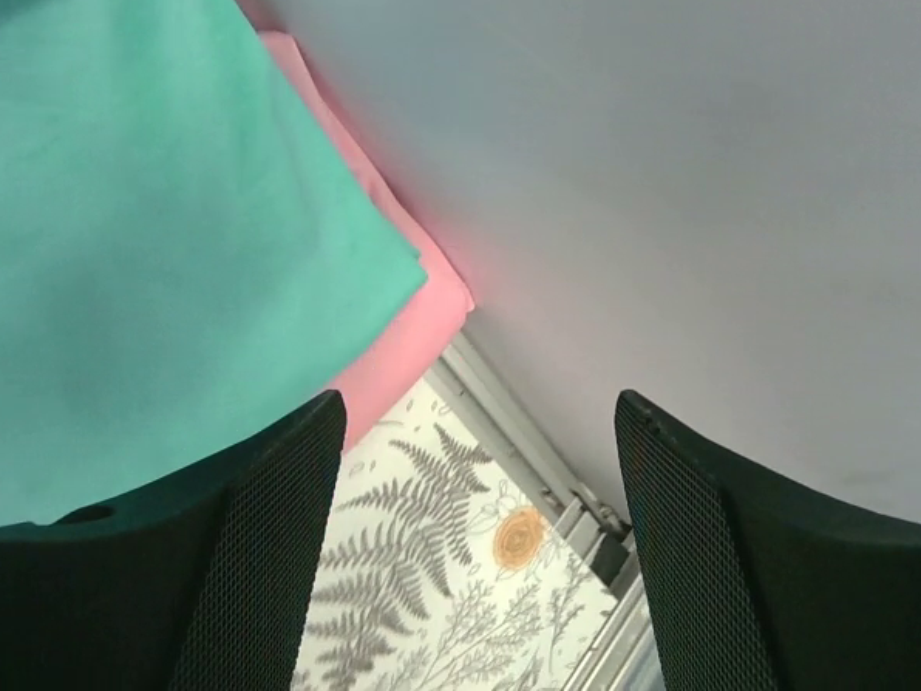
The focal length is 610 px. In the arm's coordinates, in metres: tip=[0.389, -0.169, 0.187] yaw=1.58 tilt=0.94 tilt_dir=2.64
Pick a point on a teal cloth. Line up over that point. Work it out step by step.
Teal cloth: at (193, 262)
Where the gripper would land: (318, 349)
Error right in the image ≈ -0.047 m
Error up in the image ≈ 0.036 m
Image right, in the arm's axes = (cos(yaw), sin(yaw)) = (cos(1.58), sin(1.58)) = (-0.009, 1.000)
Image up, in the arm's axes = (-sin(yaw), cos(yaw)) = (-1.000, -0.009)
Move = error right * image right + error up * image up = -0.047 * (-0.009, 1.000) + 0.036 * (-1.000, -0.009) = (-0.036, -0.047) m
Target = tip + move = (0.389, -0.169) + (-0.036, -0.047) = (0.353, -0.216) m
Distance to move = sqrt((-0.036)^2 + (-0.047)^2) = 0.059 m
Lined up before the move (within 0.02 m)? 0.059 >= 0.02, so no
